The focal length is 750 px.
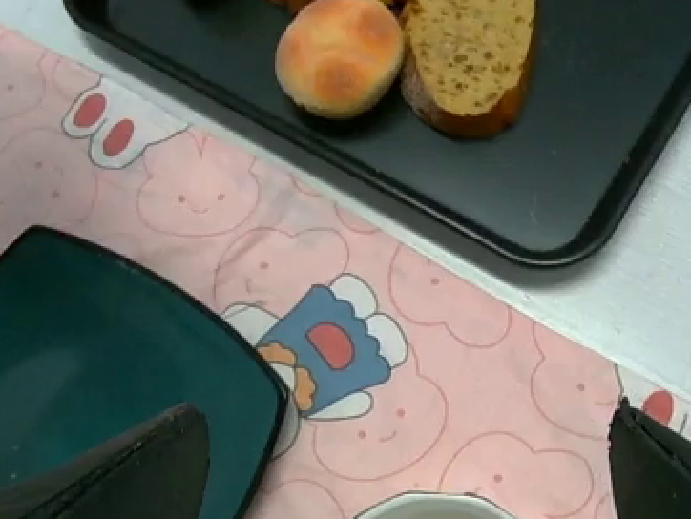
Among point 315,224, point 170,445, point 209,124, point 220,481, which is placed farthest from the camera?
point 209,124

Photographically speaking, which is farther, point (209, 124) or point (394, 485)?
point (209, 124)

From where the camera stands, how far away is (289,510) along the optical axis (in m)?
0.350

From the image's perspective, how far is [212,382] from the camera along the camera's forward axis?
360mm

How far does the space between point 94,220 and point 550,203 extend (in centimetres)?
24.4

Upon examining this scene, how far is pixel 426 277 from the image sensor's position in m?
0.378

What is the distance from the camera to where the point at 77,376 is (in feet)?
1.238

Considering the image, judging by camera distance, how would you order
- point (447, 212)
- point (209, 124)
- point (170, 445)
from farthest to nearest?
1. point (209, 124)
2. point (447, 212)
3. point (170, 445)

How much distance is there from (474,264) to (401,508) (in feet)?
0.551

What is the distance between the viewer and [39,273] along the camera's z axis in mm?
397

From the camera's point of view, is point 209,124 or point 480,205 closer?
point 480,205

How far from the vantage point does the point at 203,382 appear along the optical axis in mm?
361

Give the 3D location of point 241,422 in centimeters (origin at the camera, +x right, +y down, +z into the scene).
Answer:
(-4.8, 7.6, 35.0)

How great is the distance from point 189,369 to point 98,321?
5.5cm

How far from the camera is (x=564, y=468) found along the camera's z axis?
332 millimetres

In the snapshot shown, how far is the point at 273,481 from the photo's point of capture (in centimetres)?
35.7

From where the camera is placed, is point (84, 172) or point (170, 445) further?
point (84, 172)

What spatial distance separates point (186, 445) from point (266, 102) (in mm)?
316

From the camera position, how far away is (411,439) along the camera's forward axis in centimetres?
35.1

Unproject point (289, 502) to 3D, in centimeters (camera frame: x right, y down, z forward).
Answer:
(-2.7, 11.6, 35.2)

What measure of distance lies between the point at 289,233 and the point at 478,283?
103 mm

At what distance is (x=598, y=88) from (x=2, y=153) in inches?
13.05

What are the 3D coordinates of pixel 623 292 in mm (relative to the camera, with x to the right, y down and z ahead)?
(137, 16, 356)
